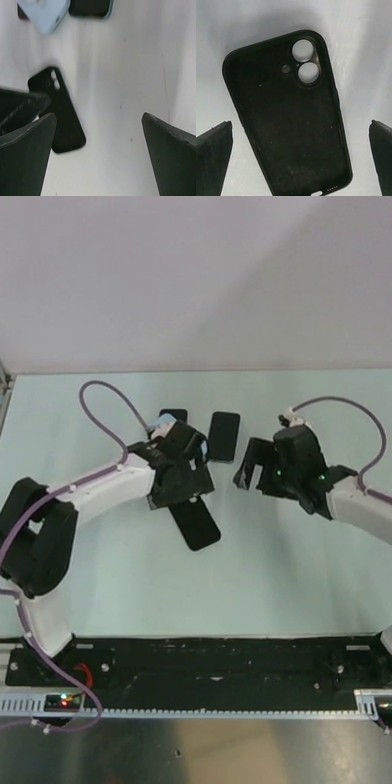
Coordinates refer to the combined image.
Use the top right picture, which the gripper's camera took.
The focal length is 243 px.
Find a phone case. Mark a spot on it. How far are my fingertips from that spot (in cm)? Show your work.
Where the fingertips would meet: at (297, 125), depth ~ 14.9 cm
Phone case: at (290, 116), depth ~ 19.5 cm
Ahead = object depth - fingertip depth = 19.5 - 14.9 = 4.6 cm
Right of the fingertips ~ -0.7 cm
Down from the fingertips ~ -0.2 cm
Total distance = sqrt(ahead**2 + right**2 + down**2) = sqrt(4.6**2 + (-0.7)**2 + (-0.2)**2) = 4.7 cm
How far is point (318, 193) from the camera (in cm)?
23.1
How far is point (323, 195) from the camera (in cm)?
23.3
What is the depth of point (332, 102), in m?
0.20
